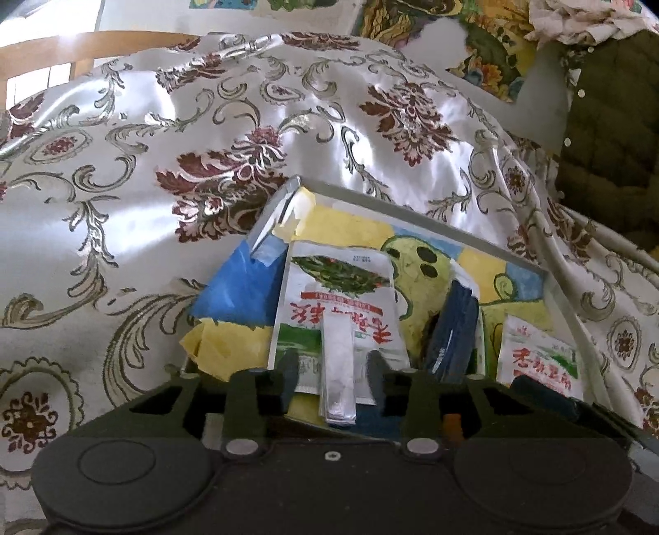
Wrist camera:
Input: Given the surface at x=572, y=197 and the surface at x=575, y=231, return the one farther from the camera.
Output: The surface at x=572, y=197
Input: What's the depth to the surface at x=447, y=242? No need to be exact.
Output: About 348mm
Input: Q: distance between the surface at x=107, y=214 and the surface at x=572, y=197? No need to be exact.
Output: About 826mm
Input: Which is the more distant of the surface at x=307, y=52 and the surface at x=239, y=215?
Output: The surface at x=307, y=52
